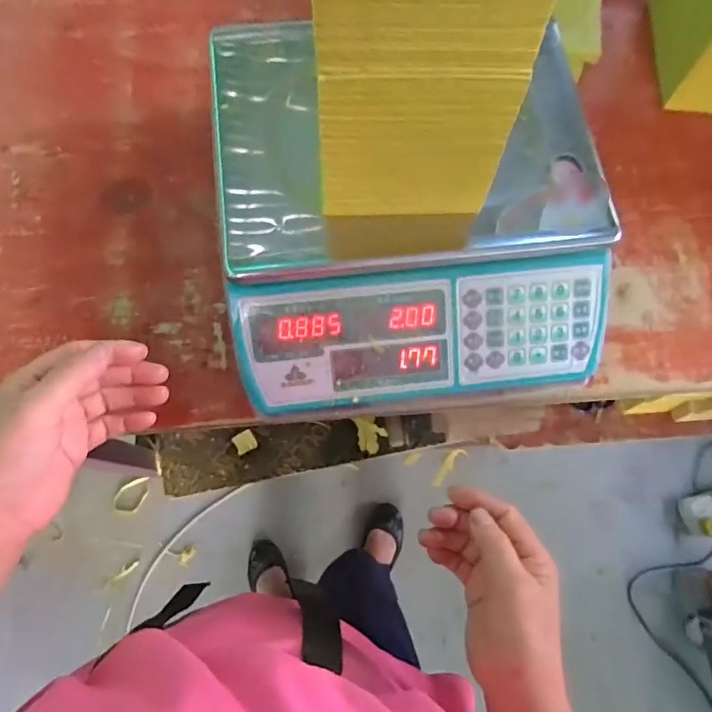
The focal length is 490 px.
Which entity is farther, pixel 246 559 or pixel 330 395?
pixel 246 559

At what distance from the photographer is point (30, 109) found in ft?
1.630

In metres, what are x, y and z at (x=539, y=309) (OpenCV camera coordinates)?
(0.147, -0.037, 0.394)

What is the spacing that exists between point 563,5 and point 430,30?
1.384 feet

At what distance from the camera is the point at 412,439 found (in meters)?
0.938

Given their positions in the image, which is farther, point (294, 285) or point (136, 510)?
point (136, 510)

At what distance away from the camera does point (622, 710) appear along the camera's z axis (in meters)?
1.169

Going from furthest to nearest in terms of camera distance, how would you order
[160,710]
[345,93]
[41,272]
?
[41,272]
[345,93]
[160,710]

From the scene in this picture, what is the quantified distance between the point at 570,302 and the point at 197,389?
12.55 inches

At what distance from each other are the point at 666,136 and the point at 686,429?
0.665m

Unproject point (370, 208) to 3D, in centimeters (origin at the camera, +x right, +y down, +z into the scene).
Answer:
(1.1, -10.5, 35.0)

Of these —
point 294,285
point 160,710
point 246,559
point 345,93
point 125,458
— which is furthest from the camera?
point 246,559

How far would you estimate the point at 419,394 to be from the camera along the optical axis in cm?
40.2

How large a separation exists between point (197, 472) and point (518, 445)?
0.607 m

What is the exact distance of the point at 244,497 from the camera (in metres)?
1.217

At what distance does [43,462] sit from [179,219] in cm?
26.8

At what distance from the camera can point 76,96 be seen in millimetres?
503

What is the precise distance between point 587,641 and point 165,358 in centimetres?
129.6

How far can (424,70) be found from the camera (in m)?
0.268

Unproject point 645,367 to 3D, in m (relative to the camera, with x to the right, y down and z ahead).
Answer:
(0.264, 0.010, 0.450)

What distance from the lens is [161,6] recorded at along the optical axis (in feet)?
1.780

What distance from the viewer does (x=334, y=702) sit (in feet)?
0.821

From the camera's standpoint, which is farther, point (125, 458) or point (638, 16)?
point (125, 458)
